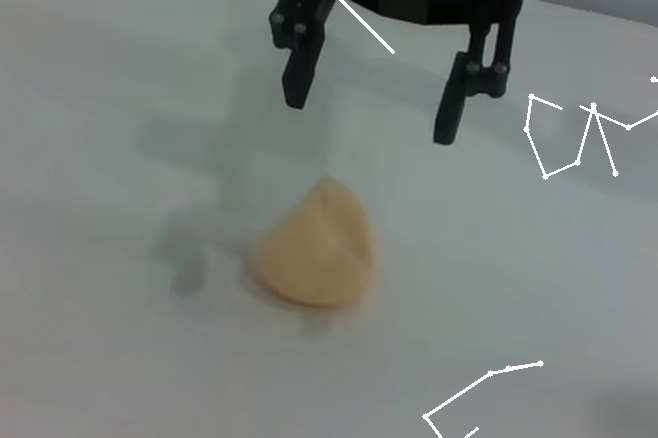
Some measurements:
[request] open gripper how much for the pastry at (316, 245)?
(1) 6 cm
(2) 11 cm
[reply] (1) 6 cm
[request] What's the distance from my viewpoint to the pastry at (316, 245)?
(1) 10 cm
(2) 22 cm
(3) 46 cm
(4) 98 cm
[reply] (3) 46 cm
